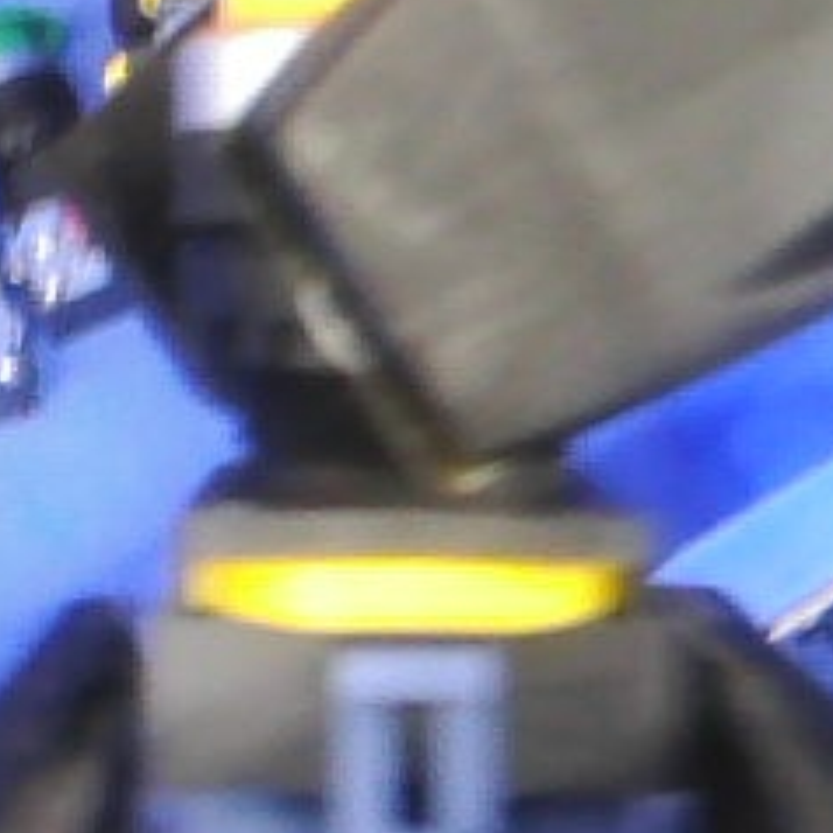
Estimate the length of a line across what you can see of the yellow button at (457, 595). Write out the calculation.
Real span ≈ 2.6 cm
Edges: (183, 595), (628, 595)
Apparent span = 628 - 183 = 445 px
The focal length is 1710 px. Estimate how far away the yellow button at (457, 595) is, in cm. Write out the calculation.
Depth = focal length · real span / apparent span = 1710 · 2.6 / 445 = 10.0 cm
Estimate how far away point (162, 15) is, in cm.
40.5
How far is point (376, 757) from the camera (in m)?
0.097
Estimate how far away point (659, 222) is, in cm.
8.7
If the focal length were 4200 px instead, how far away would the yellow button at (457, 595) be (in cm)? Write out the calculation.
Depth = focal length · real span / apparent span = 4200 · 2.6 / 445 = 24.5 cm
